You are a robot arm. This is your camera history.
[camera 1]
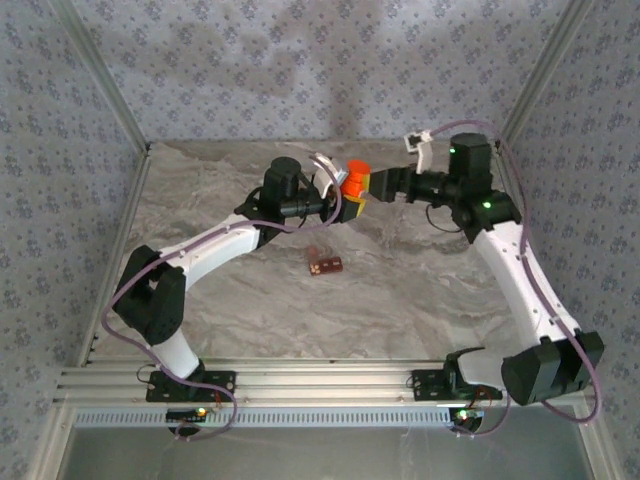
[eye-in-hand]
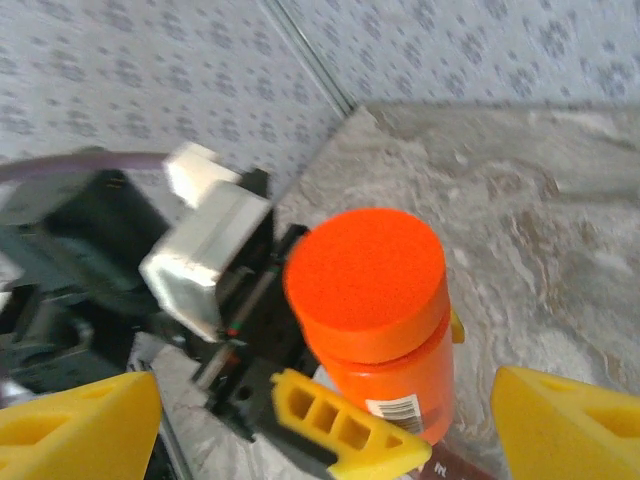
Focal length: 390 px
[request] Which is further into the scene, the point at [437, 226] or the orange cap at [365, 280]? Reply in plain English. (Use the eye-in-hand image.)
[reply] My answer is the point at [437, 226].
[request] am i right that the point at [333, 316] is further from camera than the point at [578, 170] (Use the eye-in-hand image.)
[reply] Nope.
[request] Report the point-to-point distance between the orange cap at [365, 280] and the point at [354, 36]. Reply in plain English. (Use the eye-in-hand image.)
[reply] It comes to 718 mm.
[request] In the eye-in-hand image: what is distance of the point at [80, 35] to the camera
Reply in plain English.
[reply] It's about 614 mm away.
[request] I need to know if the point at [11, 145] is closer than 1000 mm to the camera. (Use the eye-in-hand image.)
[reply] Yep.
